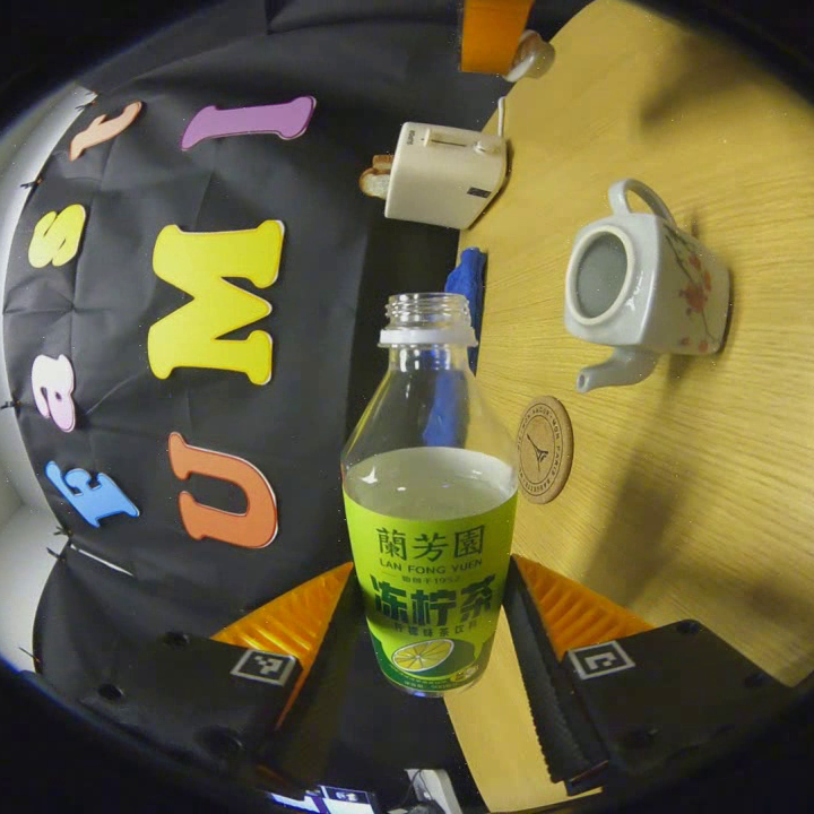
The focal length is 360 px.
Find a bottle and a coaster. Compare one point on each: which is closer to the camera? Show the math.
Bottle: at (430, 456), depth ≈ 10.1 cm
Coaster: at (545, 427), depth ≈ 27.7 cm
Compare the depths: 10.1 < 27.7
Answer: bottle
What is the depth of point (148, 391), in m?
0.62
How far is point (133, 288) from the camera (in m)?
0.54
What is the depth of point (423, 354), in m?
0.11
